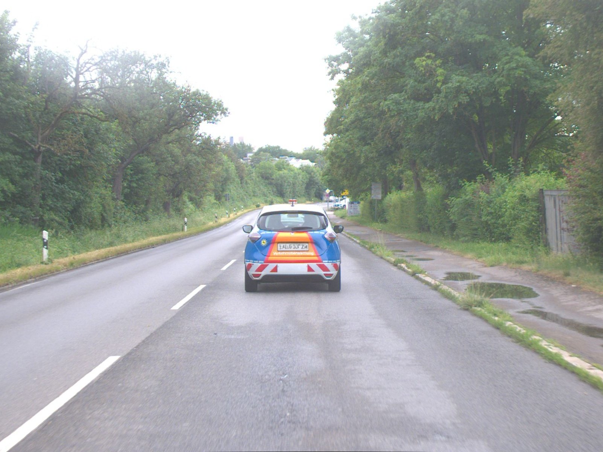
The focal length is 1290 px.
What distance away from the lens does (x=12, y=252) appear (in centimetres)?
4147

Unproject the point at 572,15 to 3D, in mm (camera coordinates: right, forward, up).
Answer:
(5050, 24026, 3896)

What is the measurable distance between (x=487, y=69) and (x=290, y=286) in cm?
2822

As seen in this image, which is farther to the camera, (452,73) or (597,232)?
(452,73)

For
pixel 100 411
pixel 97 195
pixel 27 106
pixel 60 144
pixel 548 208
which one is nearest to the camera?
pixel 100 411

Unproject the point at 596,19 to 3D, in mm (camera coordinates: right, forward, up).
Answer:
(5375, 23464, 3746)

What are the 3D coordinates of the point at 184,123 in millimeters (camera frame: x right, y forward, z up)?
(-6600, 72597, 5722)

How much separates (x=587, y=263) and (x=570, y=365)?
14593mm

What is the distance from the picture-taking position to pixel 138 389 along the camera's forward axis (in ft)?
36.8

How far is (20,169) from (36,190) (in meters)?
1.04

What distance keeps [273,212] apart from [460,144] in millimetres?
28095

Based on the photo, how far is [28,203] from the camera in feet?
164

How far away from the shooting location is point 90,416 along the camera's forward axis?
968 centimetres

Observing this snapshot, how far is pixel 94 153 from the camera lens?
161 feet

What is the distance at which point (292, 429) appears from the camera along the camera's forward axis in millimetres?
9144

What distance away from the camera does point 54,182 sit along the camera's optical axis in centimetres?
5097

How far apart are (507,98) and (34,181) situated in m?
18.5

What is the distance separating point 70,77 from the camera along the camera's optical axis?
48723 millimetres

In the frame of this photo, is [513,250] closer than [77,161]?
Yes

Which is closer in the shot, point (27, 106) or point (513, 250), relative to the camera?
point (513, 250)

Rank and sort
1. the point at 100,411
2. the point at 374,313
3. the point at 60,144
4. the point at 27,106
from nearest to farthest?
1. the point at 100,411
2. the point at 374,313
3. the point at 27,106
4. the point at 60,144

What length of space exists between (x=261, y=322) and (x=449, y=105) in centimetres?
2887

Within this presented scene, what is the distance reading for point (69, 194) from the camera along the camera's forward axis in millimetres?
52178
